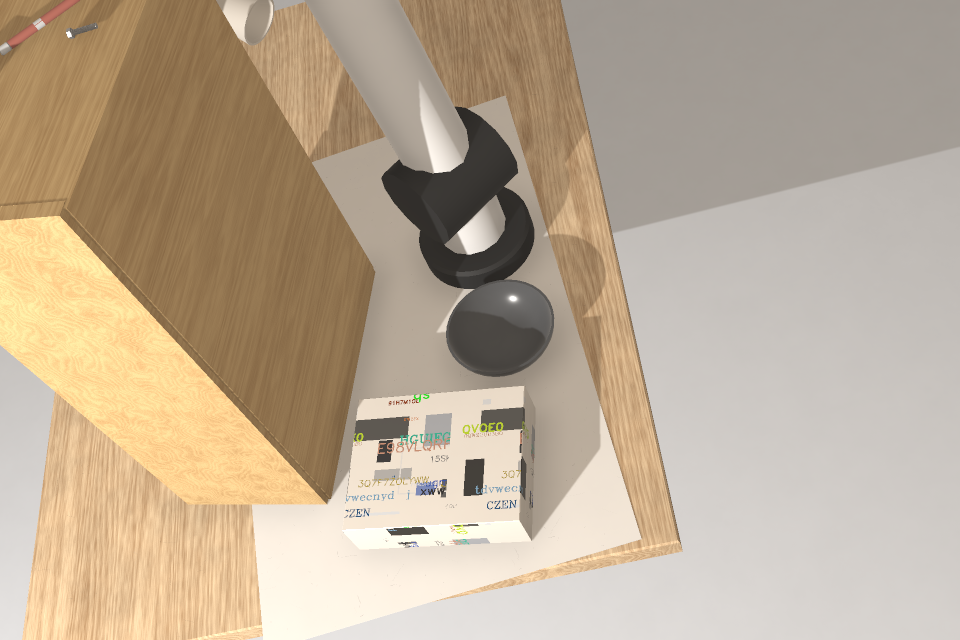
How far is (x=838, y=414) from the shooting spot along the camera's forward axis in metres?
1.877

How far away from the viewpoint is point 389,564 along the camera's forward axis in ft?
3.921

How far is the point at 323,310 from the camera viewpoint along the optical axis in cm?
126.0

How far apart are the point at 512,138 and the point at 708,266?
745mm

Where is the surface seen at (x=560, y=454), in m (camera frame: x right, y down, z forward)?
(0.087, 0.145, 1.212)

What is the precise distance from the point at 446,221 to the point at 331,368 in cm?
21.3

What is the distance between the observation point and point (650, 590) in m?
1.800

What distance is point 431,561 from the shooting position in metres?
1.184

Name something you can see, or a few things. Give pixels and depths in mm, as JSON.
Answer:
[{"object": "bowl", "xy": [500, 328], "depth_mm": 1316}]

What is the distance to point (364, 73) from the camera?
1135 mm

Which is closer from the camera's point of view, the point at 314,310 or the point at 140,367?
the point at 140,367

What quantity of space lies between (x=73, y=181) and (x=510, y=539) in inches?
22.53

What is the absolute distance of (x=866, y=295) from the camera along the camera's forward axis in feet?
6.504

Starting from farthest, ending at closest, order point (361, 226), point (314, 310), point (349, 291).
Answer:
point (361, 226) > point (349, 291) > point (314, 310)

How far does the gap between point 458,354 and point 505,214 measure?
0.195 m

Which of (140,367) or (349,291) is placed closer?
(140,367)

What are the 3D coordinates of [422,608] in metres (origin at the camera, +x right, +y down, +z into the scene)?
(-0.097, 0.485, 1.886)

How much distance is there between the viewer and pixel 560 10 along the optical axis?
158.9cm
